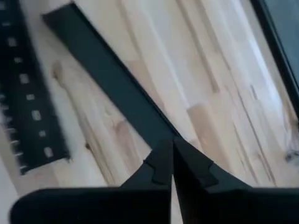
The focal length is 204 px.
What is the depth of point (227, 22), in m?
0.418
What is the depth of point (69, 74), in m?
0.284
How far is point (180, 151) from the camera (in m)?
0.090
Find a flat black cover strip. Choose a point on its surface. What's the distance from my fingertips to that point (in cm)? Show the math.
Where the fingertips would meet: at (177, 146), depth ≈ 10.9 cm
Flat black cover strip: at (109, 75), depth ≈ 30.6 cm
Ahead = object depth - fingertip depth = 30.6 - 10.9 = 19.7 cm
Right of the fingertips ≈ -8.3 cm
Down from the fingertips ≈ -7.4 cm
Total distance = sqrt(ahead^2 + right^2 + down^2) = sqrt(19.7^2 + (-8.3)^2 + (-7.4)^2) = 22.6 cm
